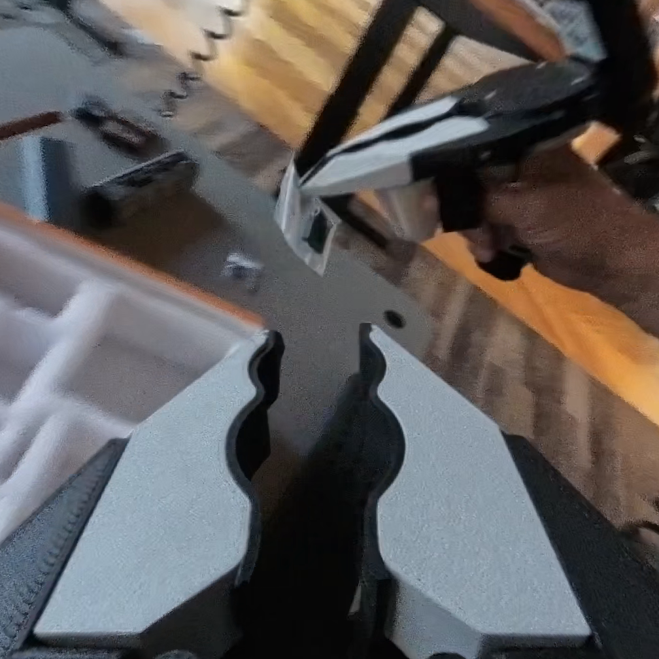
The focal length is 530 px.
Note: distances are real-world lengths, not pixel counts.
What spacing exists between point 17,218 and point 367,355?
439 mm

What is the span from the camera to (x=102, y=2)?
257.6cm

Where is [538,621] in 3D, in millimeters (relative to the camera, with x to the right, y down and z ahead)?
(26, 36, 62)

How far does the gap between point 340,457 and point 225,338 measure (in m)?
0.17

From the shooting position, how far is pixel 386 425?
0.10m

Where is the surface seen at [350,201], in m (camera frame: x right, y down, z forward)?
(0.089, -0.546, 2.389)

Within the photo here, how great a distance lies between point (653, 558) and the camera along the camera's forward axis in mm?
1949

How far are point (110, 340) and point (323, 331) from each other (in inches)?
10.98

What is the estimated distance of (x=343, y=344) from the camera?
69.6cm

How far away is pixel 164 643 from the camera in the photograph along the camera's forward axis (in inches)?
2.38

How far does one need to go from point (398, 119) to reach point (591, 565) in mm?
293

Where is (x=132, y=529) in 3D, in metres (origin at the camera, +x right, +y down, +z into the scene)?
(-0.029, 0.030, 0.074)

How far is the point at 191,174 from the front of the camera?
733 mm

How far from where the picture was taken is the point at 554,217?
294 mm

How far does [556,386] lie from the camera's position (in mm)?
2399

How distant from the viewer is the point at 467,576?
6.7cm
